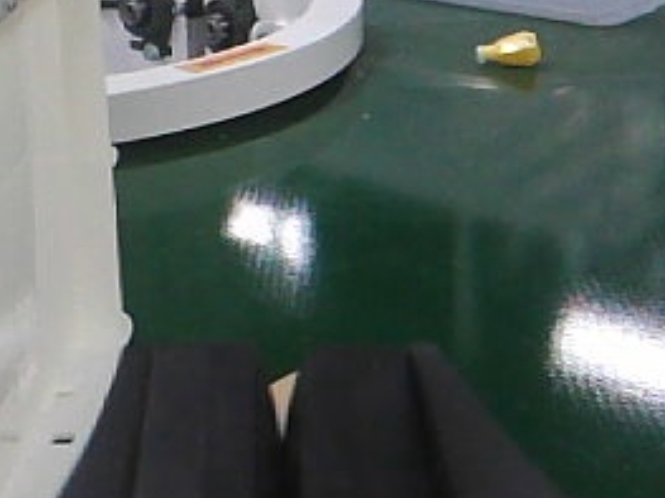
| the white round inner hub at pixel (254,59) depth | 32.7 inches. |
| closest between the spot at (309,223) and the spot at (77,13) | The spot at (77,13). |
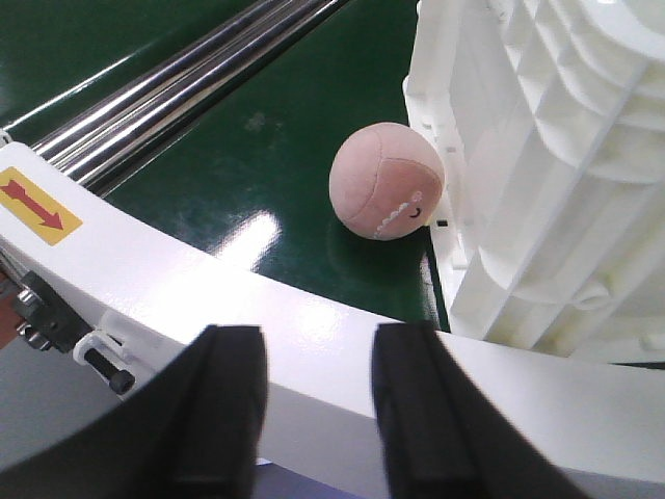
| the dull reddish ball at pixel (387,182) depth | 12.9 inches. |
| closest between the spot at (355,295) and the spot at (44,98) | The spot at (355,295). |
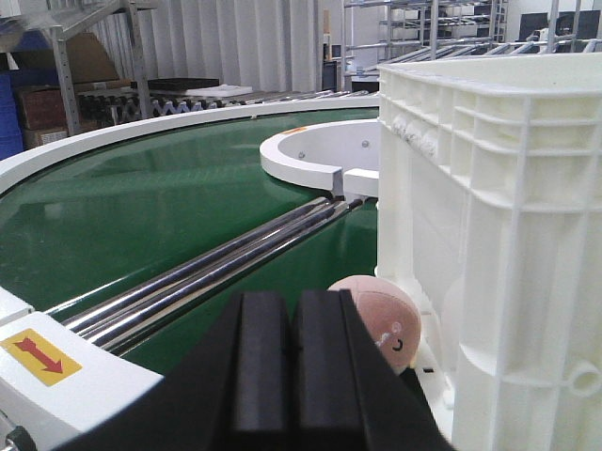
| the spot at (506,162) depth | 8.0 inches. |
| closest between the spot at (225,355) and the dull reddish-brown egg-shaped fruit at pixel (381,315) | The spot at (225,355). |
